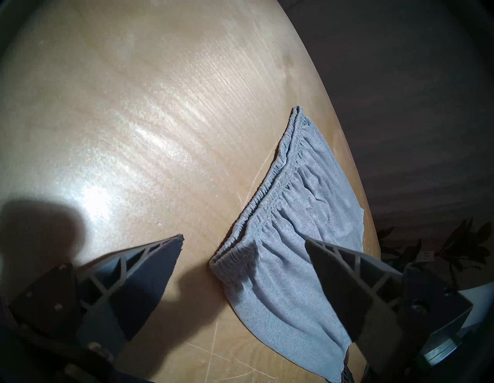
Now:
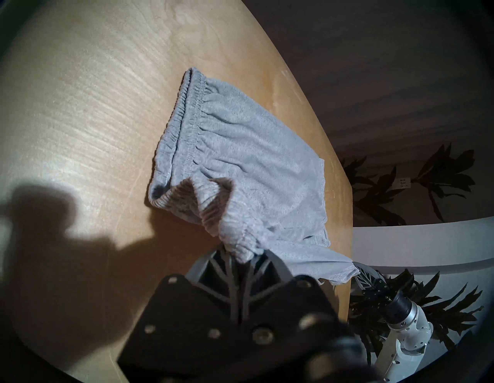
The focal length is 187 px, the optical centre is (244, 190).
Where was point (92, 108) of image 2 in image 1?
[255, 103]
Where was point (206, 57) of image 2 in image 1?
[302, 103]
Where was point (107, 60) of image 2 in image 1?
[261, 81]
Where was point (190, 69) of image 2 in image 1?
[297, 106]
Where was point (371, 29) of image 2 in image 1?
[406, 108]
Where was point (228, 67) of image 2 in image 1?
[312, 114]
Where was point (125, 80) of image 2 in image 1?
[269, 97]
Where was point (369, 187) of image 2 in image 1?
[394, 258]
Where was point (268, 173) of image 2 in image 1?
[332, 195]
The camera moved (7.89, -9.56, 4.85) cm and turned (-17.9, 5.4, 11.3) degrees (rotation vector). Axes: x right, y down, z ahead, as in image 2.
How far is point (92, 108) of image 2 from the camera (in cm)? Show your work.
Same point in image 1: (255, 103)
Lens distortion: too large to triangulate
Depth by eye ≈ 11.7 cm
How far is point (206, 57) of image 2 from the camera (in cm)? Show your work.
Same point in image 1: (302, 103)
Lens distortion: too large to triangulate
Depth by eye ≈ 21.0 cm
